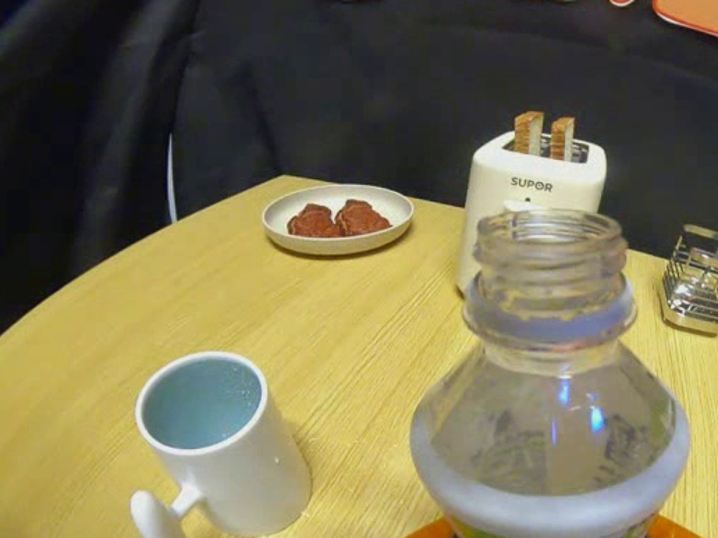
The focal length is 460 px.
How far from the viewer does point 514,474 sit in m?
0.072

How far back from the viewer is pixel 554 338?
2.76 inches

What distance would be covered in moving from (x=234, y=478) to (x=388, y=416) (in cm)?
14.4

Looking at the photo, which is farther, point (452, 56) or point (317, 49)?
point (317, 49)

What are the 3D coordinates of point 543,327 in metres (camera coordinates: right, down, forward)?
(0.030, 0.011, 0.071)

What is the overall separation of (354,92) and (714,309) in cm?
68.1

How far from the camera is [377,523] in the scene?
0.801 ft

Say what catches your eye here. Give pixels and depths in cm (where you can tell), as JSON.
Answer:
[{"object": "clear bottle", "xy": [548, 423]}, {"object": "black cloth wall", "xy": [625, 117], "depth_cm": 52.2}, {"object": "white mug", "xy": [221, 462], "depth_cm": 21.4}]

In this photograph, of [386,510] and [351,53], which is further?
[351,53]

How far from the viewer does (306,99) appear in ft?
2.689

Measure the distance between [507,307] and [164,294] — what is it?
534mm

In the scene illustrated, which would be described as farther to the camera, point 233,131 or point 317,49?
point 233,131

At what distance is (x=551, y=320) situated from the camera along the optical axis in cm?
7.0

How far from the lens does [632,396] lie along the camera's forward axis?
0.072 m

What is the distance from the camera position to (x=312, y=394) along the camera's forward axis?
0.358 m

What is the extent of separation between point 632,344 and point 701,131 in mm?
374

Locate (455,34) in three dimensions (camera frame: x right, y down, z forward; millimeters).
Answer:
(102, -416, 612)

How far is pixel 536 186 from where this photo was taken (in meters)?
0.352
